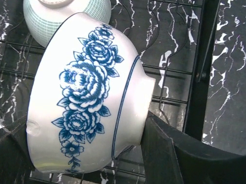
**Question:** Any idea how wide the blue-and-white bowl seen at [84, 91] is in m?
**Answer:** 0.065 metres

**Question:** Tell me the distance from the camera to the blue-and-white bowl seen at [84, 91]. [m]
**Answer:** 0.106 metres

